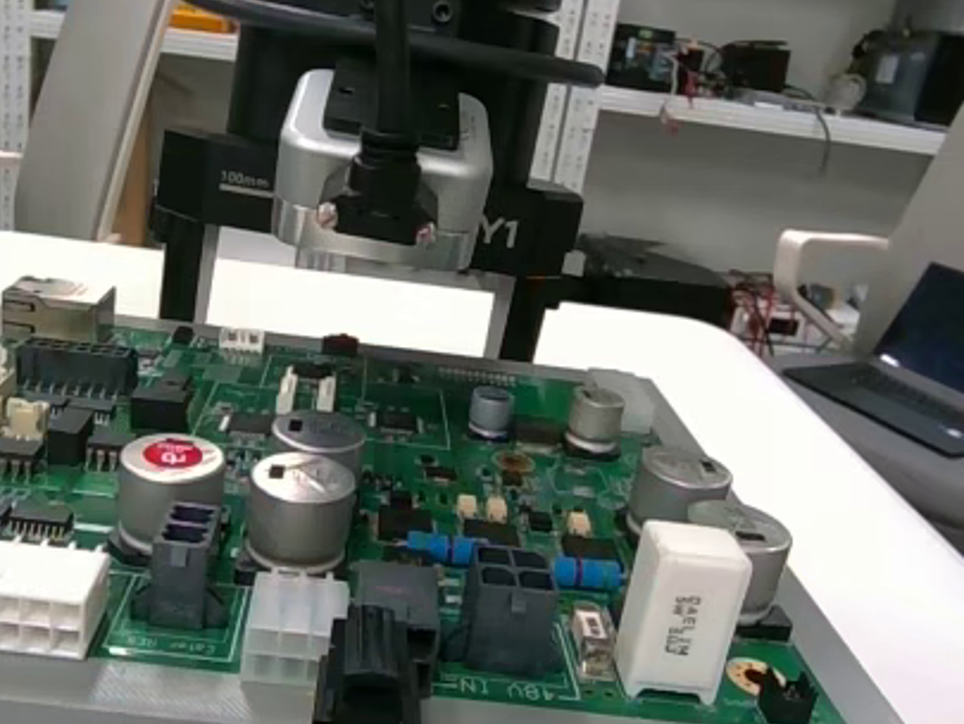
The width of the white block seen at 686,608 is 1.7 centimeters.
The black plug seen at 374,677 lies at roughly 11.4 centimeters from the camera.
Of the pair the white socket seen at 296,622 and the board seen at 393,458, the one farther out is the board.
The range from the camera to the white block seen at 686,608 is 13.7 centimeters.
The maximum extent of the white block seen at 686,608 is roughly 2.6 centimeters.
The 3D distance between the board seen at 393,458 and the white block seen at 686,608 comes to 8.8 centimeters.
